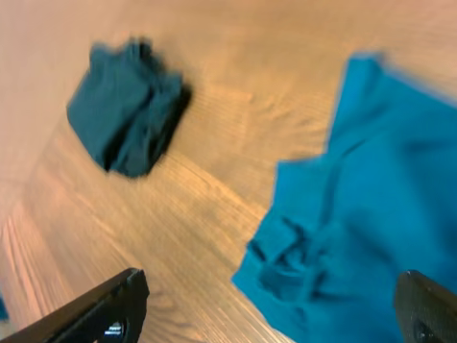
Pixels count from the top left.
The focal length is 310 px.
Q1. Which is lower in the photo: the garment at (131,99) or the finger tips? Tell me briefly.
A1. In the photo, the finger tips appear lower than the garment at (131,99).

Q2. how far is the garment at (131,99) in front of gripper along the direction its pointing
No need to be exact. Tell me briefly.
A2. The axial distance from the jaws to the garment at (131,99) is 37 cm.

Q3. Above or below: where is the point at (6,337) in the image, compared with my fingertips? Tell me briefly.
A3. The point at (6,337) appears below the fingertips in the image.

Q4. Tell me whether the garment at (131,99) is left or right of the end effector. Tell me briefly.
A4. Compared with the jaws, the garment at (131,99) is off to the left.

